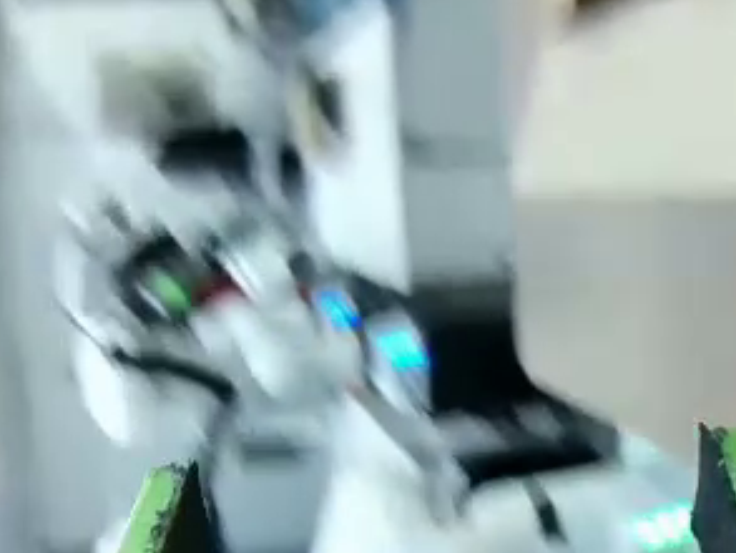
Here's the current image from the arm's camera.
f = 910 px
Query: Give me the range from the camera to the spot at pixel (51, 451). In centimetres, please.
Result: About 548.7 centimetres.
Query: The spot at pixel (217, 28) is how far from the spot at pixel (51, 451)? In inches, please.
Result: Approximately 111.4 inches.
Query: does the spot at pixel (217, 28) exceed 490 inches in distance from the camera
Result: Nope
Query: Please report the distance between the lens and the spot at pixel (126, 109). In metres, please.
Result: It's about 5.445 metres away.
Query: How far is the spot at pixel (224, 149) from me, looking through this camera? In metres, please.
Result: 5.503 metres.
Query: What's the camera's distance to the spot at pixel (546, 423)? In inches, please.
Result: Its depth is about 83.1 inches.
